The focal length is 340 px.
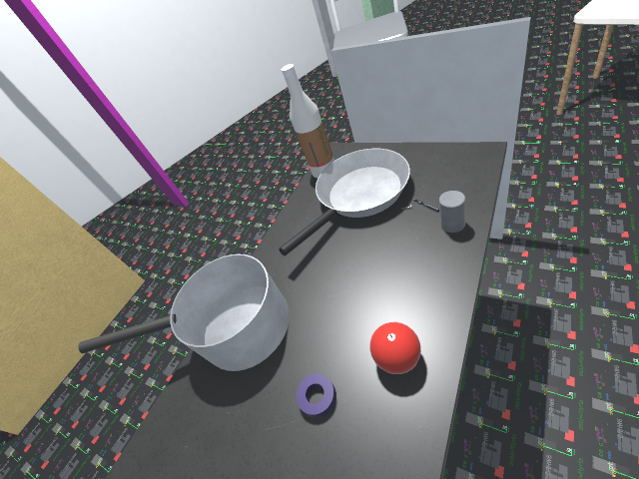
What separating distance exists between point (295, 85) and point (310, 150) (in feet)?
0.548

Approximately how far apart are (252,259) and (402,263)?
30.8 cm

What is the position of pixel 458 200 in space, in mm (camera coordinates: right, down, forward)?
(273, -77, 668)

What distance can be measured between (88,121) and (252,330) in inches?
94.59

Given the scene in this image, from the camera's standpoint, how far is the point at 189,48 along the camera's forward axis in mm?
2466

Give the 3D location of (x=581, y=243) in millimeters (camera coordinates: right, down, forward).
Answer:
(975, 17, 1270)

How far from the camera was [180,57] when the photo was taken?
2454mm

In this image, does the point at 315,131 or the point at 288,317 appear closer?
the point at 288,317

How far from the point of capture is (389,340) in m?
0.525

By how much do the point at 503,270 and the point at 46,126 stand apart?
2700 mm

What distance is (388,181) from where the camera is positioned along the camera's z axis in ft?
2.882

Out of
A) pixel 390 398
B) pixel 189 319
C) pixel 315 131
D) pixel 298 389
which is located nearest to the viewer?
pixel 390 398

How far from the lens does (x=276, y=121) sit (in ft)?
8.858

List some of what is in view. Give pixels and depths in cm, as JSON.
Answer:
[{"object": "bottle", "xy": [308, 125], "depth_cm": 85.9}, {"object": "pot", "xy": [220, 314], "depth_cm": 75.3}, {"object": "cylinder", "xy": [452, 211], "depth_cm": 66.9}]

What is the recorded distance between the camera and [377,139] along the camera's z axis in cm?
126.0

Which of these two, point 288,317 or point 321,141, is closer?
point 288,317

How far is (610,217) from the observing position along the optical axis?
1306mm

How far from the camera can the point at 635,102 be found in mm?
1665
